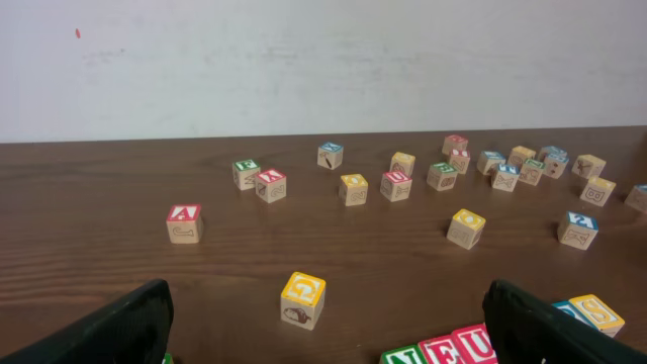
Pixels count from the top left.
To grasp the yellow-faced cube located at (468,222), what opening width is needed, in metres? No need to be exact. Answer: 0.04 metres
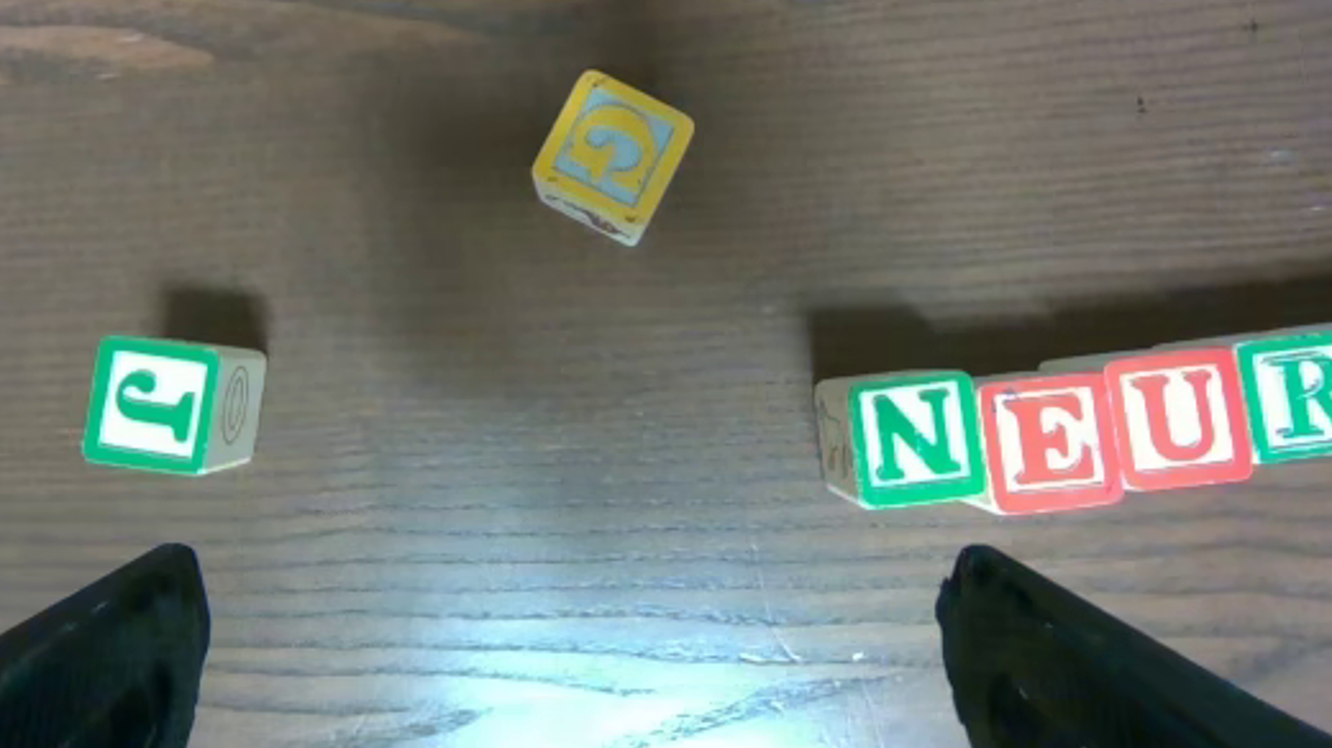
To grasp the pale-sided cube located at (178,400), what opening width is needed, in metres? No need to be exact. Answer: 0.04 metres
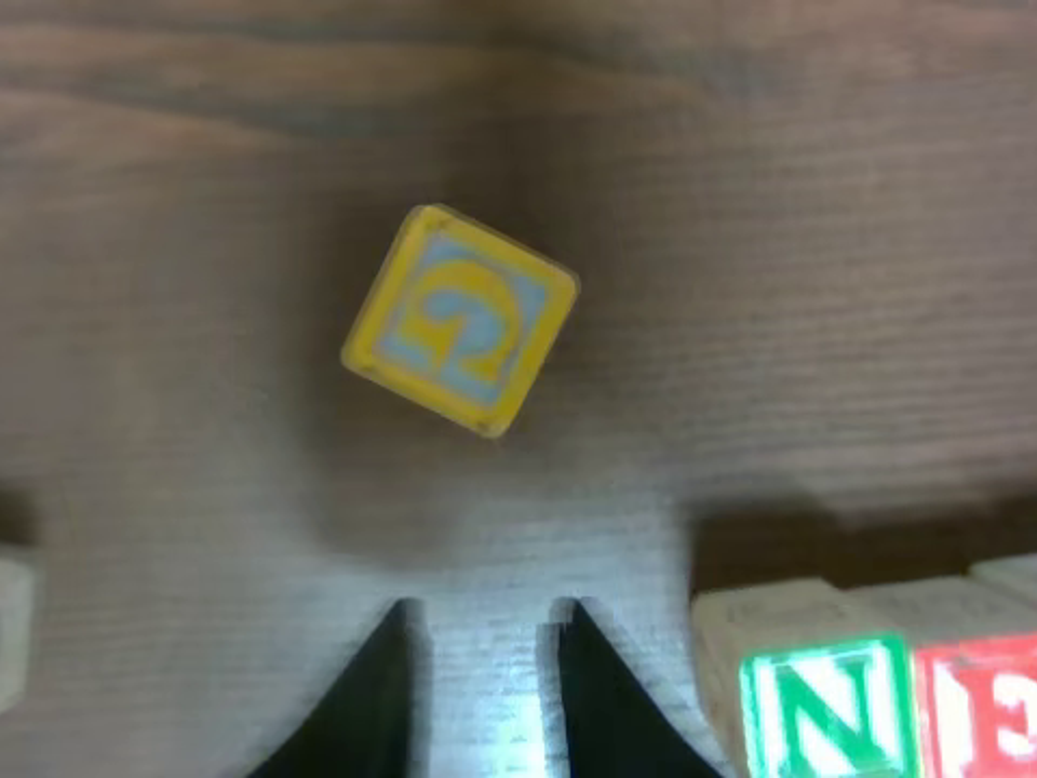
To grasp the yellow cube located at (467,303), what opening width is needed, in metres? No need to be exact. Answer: 0.03 metres
